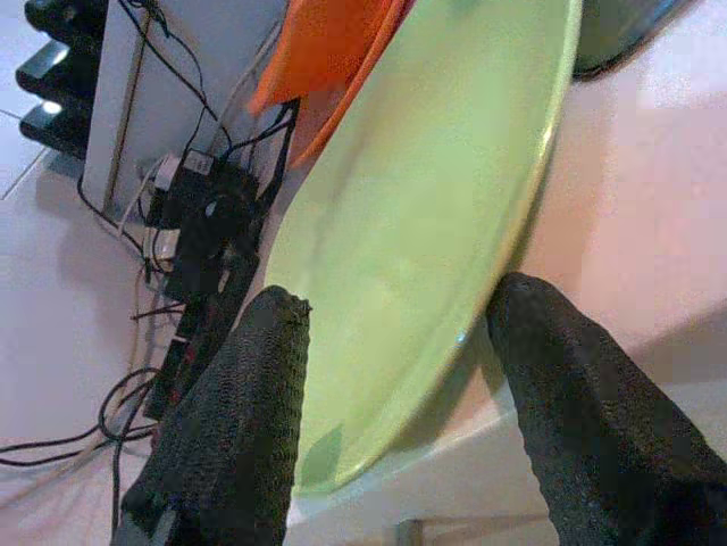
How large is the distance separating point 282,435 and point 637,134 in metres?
0.103

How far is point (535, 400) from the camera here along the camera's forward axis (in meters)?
0.076

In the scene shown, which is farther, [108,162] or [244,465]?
[108,162]

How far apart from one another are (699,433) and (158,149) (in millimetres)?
729

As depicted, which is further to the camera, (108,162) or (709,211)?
(108,162)

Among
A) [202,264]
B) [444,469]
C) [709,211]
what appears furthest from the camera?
[202,264]

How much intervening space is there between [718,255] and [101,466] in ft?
2.160

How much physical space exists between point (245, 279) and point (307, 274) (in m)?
0.218

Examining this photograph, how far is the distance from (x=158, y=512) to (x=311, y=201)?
0.257 m

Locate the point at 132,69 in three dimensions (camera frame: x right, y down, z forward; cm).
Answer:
(-28.7, -25.8, 56.7)

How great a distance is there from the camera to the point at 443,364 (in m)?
0.099

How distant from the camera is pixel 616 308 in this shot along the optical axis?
94 mm

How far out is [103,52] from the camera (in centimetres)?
54.6

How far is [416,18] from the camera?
0.246 metres

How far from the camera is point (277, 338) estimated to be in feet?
0.270

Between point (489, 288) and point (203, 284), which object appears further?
point (203, 284)

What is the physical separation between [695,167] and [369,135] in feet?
0.610

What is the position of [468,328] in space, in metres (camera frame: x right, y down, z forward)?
(0.023, 0.011, 0.098)

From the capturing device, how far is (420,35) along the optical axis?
231 mm

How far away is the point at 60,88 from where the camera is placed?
2.065ft

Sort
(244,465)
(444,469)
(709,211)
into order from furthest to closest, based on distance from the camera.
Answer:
(444,469), (709,211), (244,465)

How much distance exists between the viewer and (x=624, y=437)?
0.197 feet

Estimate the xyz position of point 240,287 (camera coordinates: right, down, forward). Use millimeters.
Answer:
(-128, 11, 479)
